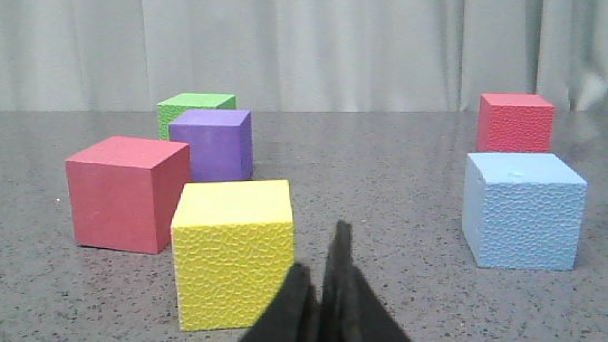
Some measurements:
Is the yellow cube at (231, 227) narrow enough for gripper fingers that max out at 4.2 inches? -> Yes
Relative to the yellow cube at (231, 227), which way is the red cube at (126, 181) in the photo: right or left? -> Left
